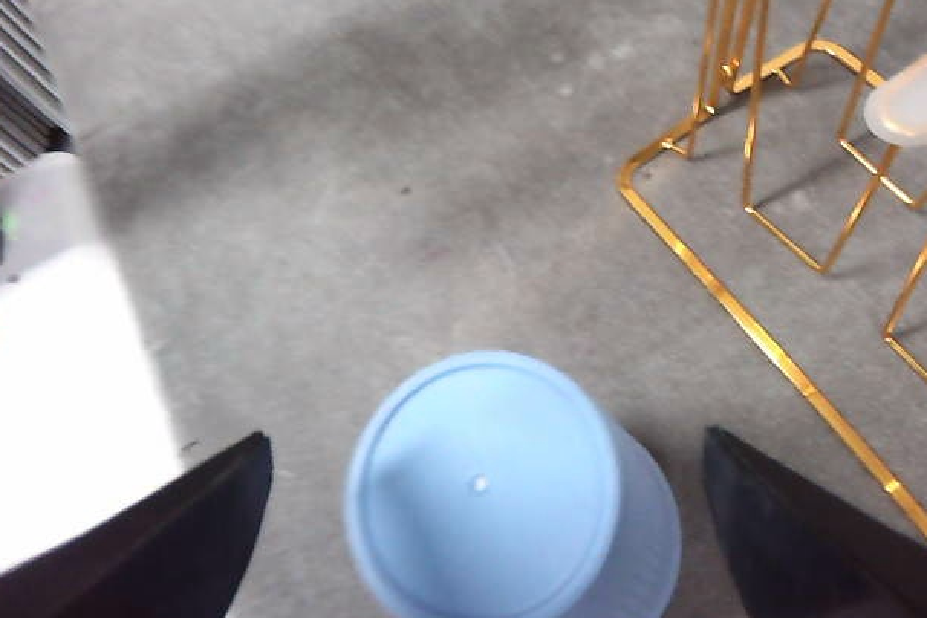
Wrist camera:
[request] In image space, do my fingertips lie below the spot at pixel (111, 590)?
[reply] no
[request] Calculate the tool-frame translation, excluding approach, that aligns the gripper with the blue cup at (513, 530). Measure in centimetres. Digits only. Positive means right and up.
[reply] (0.4, -2.3)
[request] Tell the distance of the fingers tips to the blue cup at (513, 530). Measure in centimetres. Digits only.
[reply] 2.4
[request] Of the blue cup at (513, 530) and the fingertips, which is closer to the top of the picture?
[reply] the fingertips
